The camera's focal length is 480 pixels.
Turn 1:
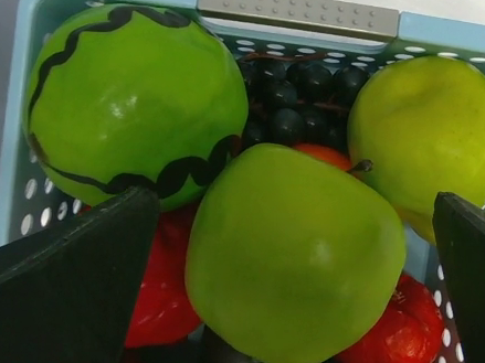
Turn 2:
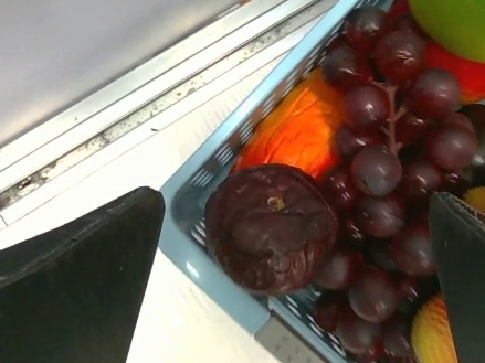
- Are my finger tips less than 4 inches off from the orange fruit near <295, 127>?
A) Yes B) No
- A) Yes
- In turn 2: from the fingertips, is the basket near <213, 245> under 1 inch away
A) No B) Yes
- A) No
